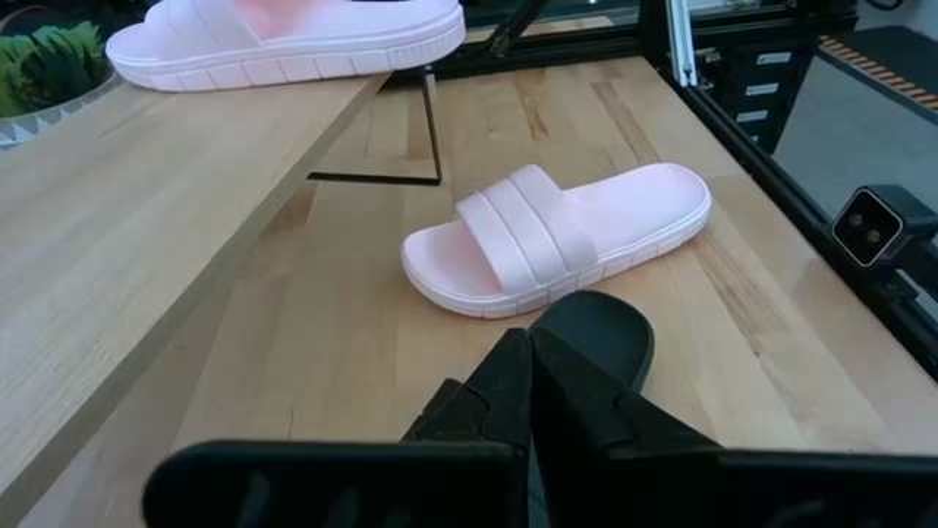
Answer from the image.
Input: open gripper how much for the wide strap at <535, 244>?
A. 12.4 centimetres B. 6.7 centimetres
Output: B. 6.7 centimetres
